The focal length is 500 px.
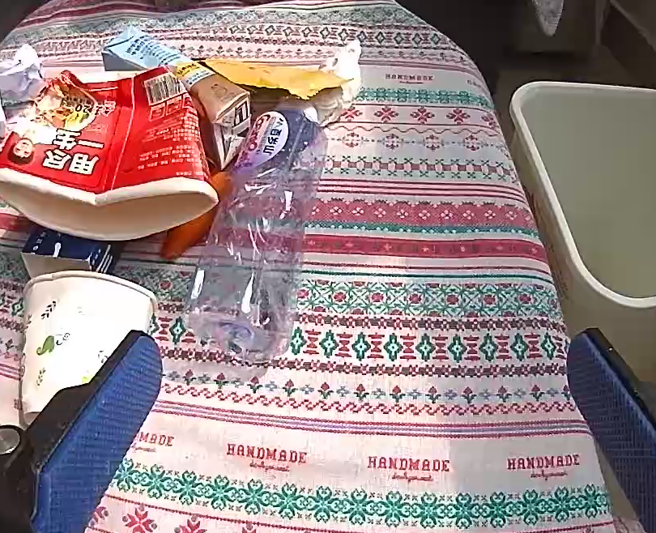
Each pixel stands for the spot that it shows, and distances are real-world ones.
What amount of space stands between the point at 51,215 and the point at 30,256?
0.04m

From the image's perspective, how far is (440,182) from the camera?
1.090 ft

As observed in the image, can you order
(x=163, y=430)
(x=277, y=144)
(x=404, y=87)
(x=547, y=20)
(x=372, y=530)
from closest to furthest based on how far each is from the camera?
(x=372, y=530)
(x=163, y=430)
(x=277, y=144)
(x=404, y=87)
(x=547, y=20)

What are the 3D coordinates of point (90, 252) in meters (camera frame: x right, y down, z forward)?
(-0.137, -0.005, 0.266)

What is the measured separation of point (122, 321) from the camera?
9.47 inches

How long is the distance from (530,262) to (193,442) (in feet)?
0.73

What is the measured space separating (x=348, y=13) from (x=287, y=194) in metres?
0.28

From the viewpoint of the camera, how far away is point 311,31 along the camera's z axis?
43.5cm

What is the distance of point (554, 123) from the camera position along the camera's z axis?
408 mm

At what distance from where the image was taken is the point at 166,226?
0.868 feet

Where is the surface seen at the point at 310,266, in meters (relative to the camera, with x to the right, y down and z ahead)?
(-0.011, 0.000, 0.304)

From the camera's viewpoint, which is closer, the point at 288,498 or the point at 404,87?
the point at 288,498

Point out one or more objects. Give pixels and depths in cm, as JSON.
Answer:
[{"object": "bottle", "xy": [258, 253], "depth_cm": 26.3}, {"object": "cup", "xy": [84, 326], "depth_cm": 22.9}, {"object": "bin", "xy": [651, 196], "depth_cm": 45.4}]

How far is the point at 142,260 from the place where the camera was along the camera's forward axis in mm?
310

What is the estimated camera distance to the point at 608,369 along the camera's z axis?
3.49 inches

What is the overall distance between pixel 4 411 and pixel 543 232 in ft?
1.23

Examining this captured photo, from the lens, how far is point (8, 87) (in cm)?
37.5

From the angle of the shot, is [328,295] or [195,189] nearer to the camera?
[195,189]
